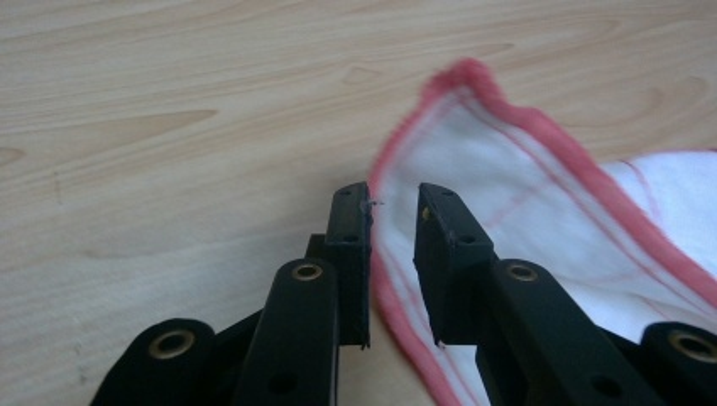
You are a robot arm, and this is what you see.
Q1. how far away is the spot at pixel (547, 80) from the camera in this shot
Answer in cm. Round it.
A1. The camera is 21 centimeters from the spot at pixel (547, 80).

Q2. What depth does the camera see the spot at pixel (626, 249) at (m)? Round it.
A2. It's 0.16 meters away.

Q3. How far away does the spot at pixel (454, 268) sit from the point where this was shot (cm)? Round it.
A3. It's roughly 8 centimeters from the lens.

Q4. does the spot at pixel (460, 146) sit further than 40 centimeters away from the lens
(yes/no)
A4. No

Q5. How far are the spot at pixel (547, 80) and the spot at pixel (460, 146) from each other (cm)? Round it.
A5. Approximately 8 centimeters.

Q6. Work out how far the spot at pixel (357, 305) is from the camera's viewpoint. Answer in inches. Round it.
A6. 3 inches.

